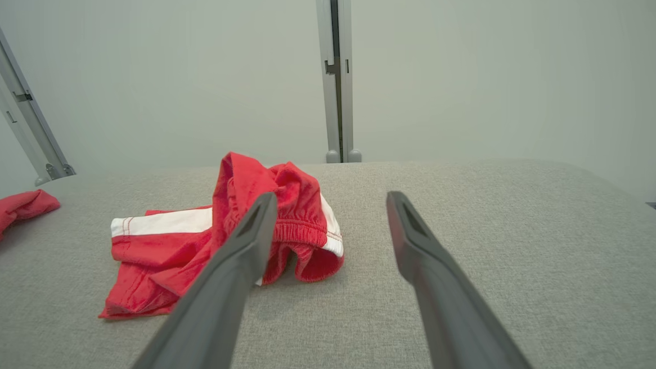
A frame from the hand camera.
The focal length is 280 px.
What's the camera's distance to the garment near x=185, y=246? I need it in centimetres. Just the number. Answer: 26.1
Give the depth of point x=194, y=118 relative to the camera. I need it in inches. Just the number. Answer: 33.6
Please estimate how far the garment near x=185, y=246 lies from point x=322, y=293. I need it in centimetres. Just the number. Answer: 13.6
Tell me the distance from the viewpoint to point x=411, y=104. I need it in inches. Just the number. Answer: 30.5
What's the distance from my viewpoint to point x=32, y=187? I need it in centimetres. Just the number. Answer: 82.5
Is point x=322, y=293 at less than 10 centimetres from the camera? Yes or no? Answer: no
